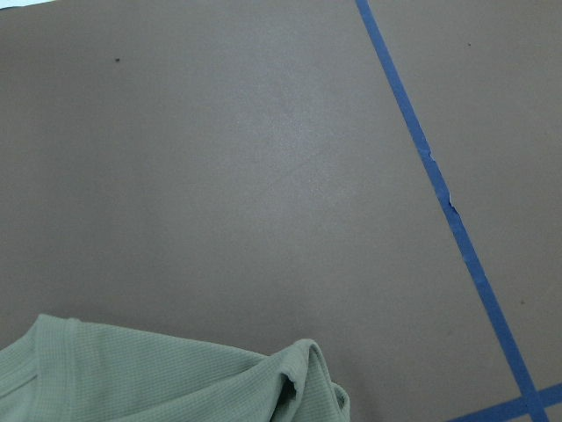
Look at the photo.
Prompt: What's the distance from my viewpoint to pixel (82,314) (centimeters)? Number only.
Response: 26.3

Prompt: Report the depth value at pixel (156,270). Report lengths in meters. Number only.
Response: 0.273

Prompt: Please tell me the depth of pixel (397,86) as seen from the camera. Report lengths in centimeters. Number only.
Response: 33.0

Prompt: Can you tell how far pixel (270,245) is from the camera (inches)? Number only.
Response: 11.1

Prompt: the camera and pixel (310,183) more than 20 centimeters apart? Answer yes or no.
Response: Yes.

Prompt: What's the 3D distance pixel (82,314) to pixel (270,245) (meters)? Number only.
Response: 0.130

